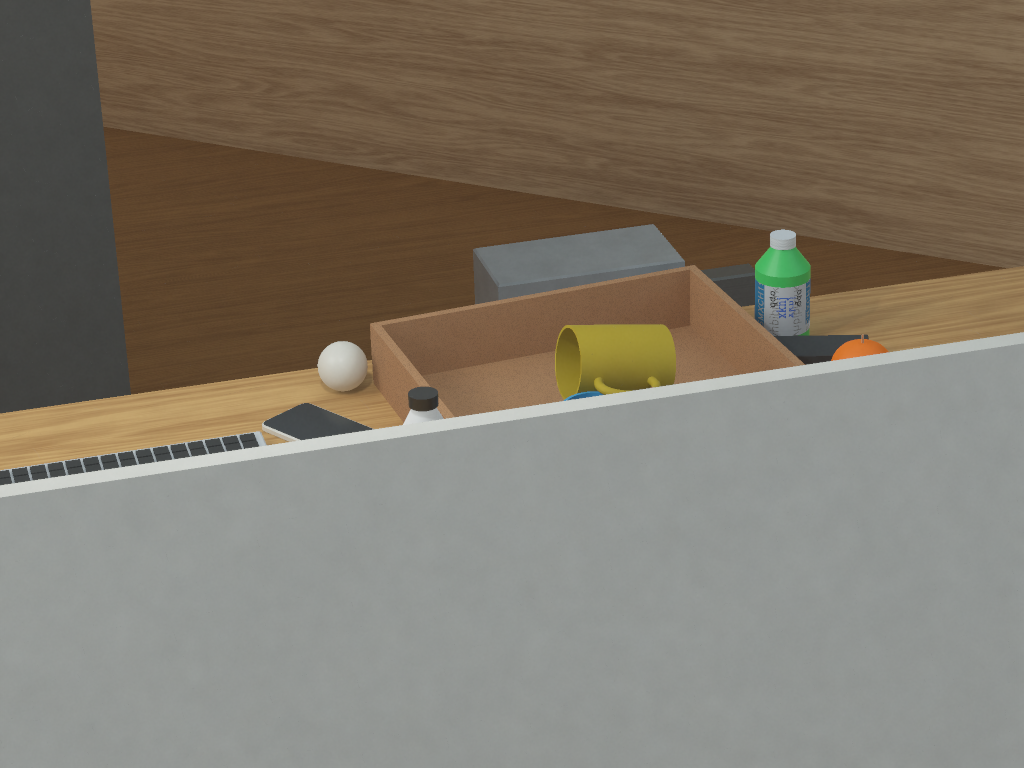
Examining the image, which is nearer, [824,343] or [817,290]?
[824,343]

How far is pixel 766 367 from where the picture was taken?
3.079 metres

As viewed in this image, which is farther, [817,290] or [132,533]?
[817,290]

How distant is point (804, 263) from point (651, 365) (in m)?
0.321

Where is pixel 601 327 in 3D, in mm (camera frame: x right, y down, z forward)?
(96, -60, 2968)

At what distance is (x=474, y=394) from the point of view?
3.127 meters

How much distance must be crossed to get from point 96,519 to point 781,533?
0.572 m

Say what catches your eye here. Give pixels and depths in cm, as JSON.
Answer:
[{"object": "ball", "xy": [342, 366], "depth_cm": 311.8}, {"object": "mug", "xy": [614, 358], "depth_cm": 294.6}]

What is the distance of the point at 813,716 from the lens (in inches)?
94.42

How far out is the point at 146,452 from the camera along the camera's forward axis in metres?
2.993

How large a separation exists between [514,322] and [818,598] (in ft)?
3.006

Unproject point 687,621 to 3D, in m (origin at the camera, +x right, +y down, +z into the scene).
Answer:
(0.147, 0.199, 2.322)

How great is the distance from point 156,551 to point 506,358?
108.9 cm

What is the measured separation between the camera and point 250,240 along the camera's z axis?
5999 millimetres

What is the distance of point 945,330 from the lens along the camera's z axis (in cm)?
324.6

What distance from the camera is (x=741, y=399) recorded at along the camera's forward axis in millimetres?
2246

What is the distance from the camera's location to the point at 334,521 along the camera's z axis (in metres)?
2.194

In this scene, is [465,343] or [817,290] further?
[817,290]
